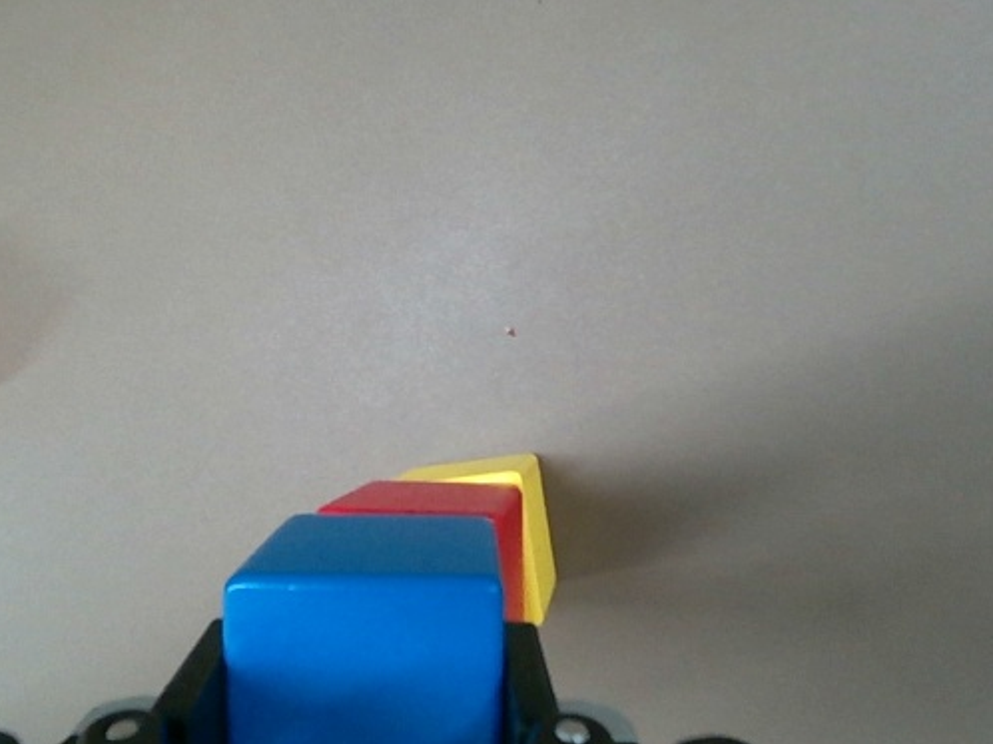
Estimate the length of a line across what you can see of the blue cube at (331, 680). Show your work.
Real span ≈ 4.9 cm
Endpoints: (227, 679), (504, 683)
Span in pixels = √((504 − 227)² + (683 − 679)²) = 277 px
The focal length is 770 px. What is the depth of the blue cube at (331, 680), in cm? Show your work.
Distance from the camera = focal length × real span / span in pixels = 770 × 4.9 / 277 = 13.6 cm
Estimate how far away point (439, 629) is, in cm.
13.5
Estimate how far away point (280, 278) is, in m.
0.308
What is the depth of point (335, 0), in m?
0.299
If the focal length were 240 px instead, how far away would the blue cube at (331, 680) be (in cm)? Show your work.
Distance from the camera = focal length × real span / span in pixels = 240 × 4.9 / 277 = 4.2 cm
